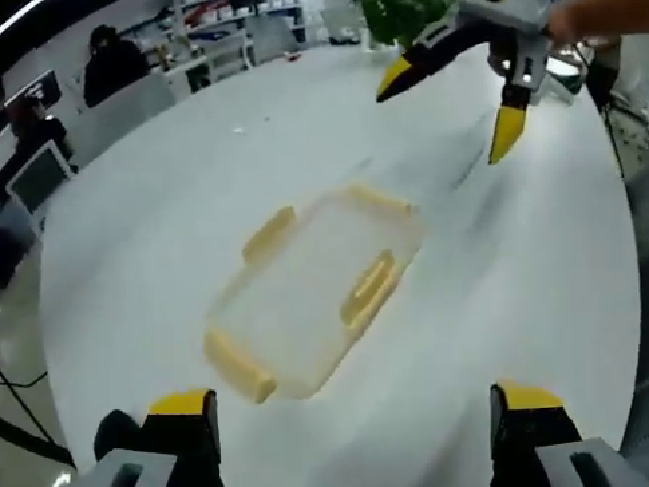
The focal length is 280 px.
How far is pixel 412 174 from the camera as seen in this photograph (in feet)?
0.97

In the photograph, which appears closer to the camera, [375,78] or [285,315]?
[285,315]

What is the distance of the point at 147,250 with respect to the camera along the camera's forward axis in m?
0.28

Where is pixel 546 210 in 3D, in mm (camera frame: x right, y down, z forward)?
(232, -39, 232)

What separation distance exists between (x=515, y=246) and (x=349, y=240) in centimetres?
14.9

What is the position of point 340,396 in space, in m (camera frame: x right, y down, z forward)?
(0.008, 0.094, 0.157)

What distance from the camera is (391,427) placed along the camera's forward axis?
13.8 cm

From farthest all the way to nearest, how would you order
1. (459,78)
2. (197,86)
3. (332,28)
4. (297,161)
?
(197,86)
(332,28)
(459,78)
(297,161)

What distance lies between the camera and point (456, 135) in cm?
34.8

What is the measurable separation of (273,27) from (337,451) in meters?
2.87

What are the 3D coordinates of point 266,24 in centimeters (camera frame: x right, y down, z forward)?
(-58.6, -199.5, 199.5)

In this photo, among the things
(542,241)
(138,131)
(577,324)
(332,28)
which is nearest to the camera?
(577,324)

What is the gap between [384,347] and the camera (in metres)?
0.17

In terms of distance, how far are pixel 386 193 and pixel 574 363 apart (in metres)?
0.23

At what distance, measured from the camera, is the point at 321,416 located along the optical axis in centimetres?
15.0

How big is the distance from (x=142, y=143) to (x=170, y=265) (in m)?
0.51

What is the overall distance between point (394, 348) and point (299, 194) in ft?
0.61

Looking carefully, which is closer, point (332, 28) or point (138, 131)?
point (138, 131)

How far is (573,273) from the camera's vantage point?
0.18 meters

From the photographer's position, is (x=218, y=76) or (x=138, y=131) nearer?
(x=138, y=131)

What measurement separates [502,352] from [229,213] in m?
0.28

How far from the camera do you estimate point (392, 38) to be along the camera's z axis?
26.43 inches

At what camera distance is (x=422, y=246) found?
22.5cm
